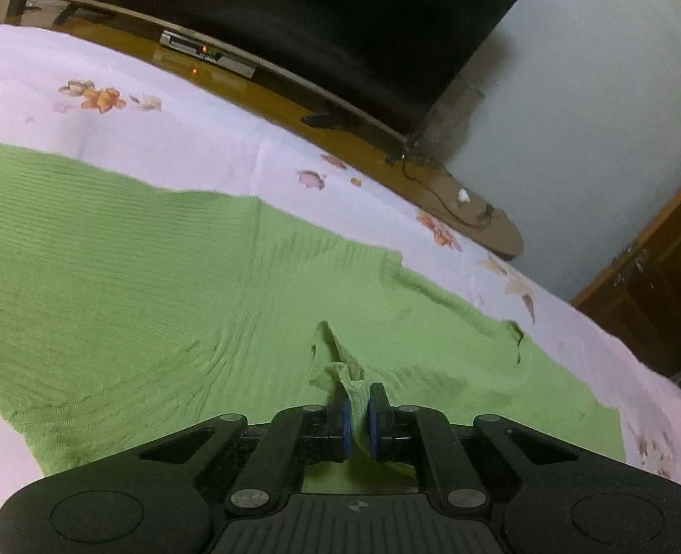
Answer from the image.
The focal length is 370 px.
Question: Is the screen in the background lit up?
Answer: No, the screen is dark.

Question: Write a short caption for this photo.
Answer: A black gripper pinches a light green ribbed garment spread on a bed-like surface with a floral cover.

Question: camera to the green sweater @ (126, 277) distance pls
(in inches) Use a full sentence.
Answer: Along the camera's viewing axis, the green sweater @ (126, 277) is 5.8 inches out.

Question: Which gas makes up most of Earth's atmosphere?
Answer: Nitrogen

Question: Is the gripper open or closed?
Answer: The gripper is nearly closed, with fabric pinched between its fingers.

